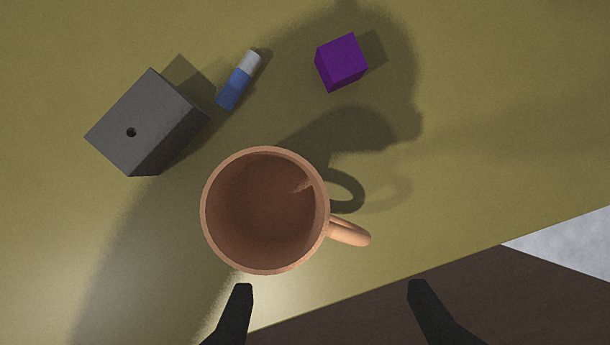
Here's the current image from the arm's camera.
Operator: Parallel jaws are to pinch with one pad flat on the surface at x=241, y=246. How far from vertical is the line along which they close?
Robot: about 90°
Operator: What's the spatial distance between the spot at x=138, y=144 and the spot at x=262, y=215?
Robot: about 104 mm
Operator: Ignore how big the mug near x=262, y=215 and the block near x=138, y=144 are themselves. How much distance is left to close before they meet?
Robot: about 44 mm
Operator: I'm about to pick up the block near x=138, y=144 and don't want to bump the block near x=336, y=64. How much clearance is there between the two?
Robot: about 97 mm
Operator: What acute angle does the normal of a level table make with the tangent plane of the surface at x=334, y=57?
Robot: about 90°
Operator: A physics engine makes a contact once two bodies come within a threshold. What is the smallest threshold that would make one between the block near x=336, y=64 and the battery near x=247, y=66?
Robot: about 42 mm
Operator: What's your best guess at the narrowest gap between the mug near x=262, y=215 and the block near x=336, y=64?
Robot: about 62 mm
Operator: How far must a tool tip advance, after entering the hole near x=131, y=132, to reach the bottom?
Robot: about 7 mm
